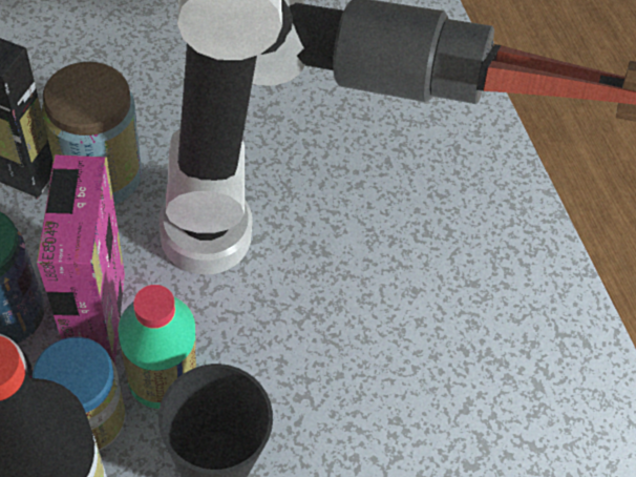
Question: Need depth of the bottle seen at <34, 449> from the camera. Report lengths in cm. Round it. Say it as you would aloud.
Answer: Fifty-one centimetres

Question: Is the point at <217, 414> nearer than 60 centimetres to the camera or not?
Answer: No

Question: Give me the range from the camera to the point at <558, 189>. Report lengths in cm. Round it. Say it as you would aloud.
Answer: Two hundred eleven centimetres

